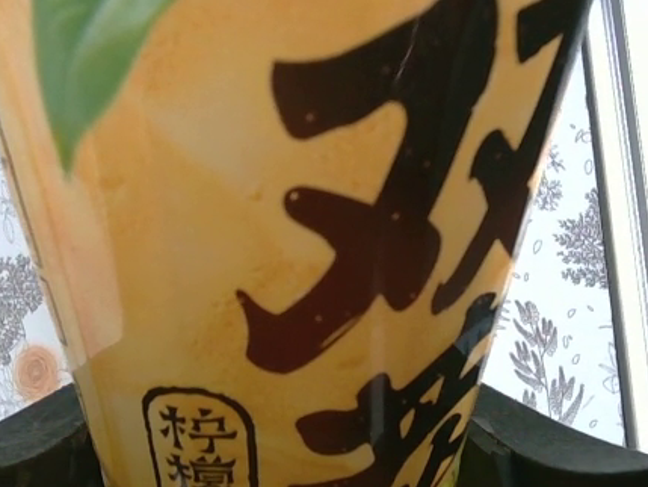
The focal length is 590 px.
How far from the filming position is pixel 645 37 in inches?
13.28

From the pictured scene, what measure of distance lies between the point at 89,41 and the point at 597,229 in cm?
33.2

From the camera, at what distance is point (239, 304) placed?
56mm

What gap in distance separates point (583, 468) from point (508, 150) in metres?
0.038

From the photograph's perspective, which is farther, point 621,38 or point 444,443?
point 621,38

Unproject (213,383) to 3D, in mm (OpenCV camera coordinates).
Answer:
(-12, 15, 61)

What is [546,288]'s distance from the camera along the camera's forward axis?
336mm

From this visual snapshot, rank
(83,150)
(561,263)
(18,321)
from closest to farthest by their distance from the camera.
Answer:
(83,150) < (561,263) < (18,321)

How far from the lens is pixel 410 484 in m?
0.077

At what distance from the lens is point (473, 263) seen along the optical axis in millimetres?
64

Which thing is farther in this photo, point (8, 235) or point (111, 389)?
point (8, 235)

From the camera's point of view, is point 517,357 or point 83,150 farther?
point 517,357

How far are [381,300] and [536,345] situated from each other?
301 mm

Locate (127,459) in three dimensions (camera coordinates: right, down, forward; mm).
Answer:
(-24, 26, 70)

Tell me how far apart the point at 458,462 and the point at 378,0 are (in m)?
0.065

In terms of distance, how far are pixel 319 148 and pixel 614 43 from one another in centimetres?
34.7

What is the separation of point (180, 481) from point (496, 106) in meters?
0.054

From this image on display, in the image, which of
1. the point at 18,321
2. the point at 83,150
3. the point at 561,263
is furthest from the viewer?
the point at 18,321

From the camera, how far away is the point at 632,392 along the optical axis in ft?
1.053

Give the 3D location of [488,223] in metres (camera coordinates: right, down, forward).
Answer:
(0.017, -0.002, 0.062)

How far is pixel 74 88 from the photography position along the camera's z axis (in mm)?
48

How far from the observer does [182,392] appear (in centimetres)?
6.2

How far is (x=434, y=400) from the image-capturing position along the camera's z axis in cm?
7.1
